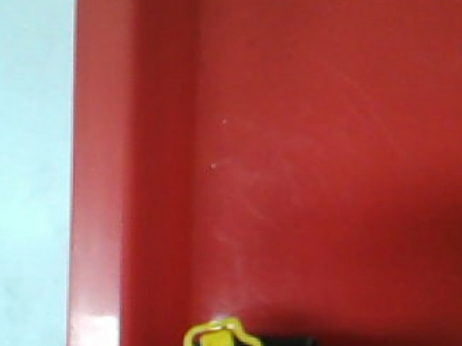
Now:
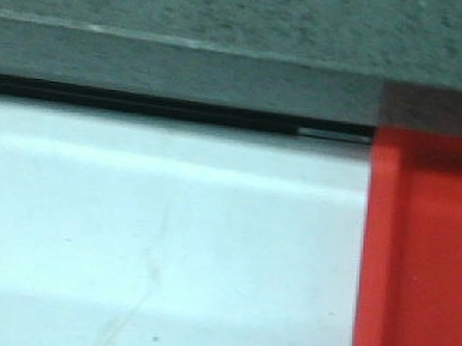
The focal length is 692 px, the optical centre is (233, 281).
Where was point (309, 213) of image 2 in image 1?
[15, 20]
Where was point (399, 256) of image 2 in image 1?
[188, 82]
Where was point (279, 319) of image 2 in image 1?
out of view
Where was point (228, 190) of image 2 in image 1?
out of view
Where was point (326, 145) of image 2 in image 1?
out of view
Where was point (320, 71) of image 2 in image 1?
out of view
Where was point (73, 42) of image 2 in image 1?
out of view
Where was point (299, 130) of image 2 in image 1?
out of view
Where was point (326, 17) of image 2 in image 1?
out of view
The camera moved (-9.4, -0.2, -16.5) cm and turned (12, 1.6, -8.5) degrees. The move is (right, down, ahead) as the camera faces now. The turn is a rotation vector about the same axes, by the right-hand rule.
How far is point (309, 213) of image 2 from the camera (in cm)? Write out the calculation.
Same point in image 1: (15, 20)
Lens distortion: small
Without the rotation = (15, 20) rotated by (-12, -1.6, 8.5) degrees = (36, 145)
Disparity in x = 36 - 309 = -273 px
Pixels from centre = 36 - 233 = -197 px
Depth = (focal length * move right - pixels from centre * move ahead) / disparity = (692 * (-9.4) - (-197) * (-16.5)) / (-273) = (-6504.8 - 3250.5) / (-273) = -9755.3 / (-273) = 35.7 cm
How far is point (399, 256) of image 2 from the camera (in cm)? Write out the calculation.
Same point in image 1: (188, 82)
Lens distortion: small
Without the rotation = (188, 82) rotated by (-12, -1.6, 8.5) degrees = (189, 226)
Disparity in x = 189 - 399 = -210 px
Pixels from centre = 189 - 233 = -44 px
Depth = (focal length * move right - pixels from centre * move ahead) / disparity = (692 * (-9.4) - (-44) * (-16.5)) / (-210) = (-6504.8 - 726) / (-210) = -7230.8 / (-210) = 34.4 cm
